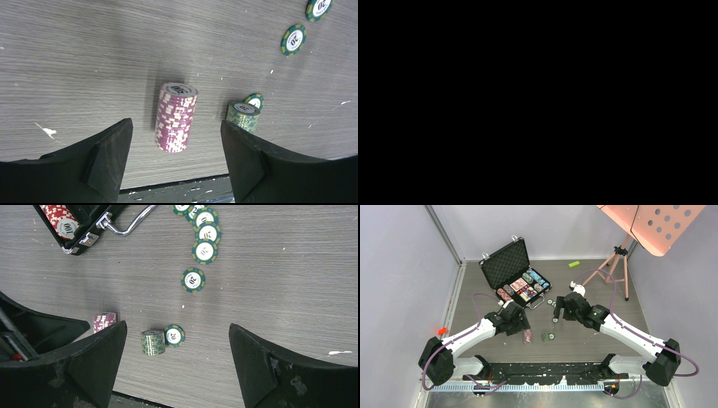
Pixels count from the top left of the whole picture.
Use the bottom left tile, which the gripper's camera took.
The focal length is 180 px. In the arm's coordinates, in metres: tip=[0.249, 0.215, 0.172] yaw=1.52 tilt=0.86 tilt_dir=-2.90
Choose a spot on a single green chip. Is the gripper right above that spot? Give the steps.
Single green chip: pixel (174, 335)
Spot straight below the gripper: (208, 311)
Offset right in the picture ≈ -0.058 m
Offset up in the picture ≈ -0.044 m
Picture right, in the arm's axes = (cos(yaw), sin(yaw)) = (cos(1.52), sin(1.52)) = (0.051, 0.999)
Picture up, in the arm's axes = (-sin(yaw), cos(yaw)) = (-0.999, 0.051)
Move = offset right × picture right + offset up × picture up = -0.058 × (0.051, 0.999) + (-0.044) × (-0.999, 0.051) = (0.041, -0.060) m
Goal = tip + move = (0.249, 0.215) + (0.041, -0.060) = (0.290, 0.155) m
Length of the move = √(0.041² + (-0.060)²) = 0.073 m
Lined up (within 0.02 m)? 0.073 ≥ 0.02, so no
